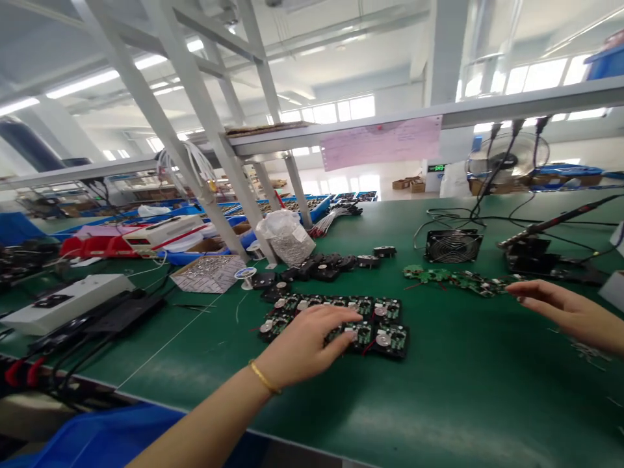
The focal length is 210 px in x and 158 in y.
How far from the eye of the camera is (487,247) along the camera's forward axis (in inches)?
23.45

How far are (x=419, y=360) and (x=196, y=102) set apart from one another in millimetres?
787

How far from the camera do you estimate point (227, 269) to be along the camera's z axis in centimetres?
62.4

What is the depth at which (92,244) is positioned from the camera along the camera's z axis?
1080mm

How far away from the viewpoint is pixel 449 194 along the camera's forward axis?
281.5 cm

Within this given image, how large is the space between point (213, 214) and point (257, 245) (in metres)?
0.20

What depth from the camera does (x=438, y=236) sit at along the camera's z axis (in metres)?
0.52

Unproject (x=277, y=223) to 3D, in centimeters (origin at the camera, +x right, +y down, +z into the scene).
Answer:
(-10.1, -4.4, 65.3)

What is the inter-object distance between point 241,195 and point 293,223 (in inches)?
7.33

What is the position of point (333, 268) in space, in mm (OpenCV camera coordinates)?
(63, 127, 585)

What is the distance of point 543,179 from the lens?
260.7cm

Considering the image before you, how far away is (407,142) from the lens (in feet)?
1.25

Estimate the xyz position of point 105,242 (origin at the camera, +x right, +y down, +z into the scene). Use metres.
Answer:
(-0.918, 0.048, 1.059)

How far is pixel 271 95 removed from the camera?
0.68 m

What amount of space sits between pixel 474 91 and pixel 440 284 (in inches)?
20.00

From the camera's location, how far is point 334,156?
422mm
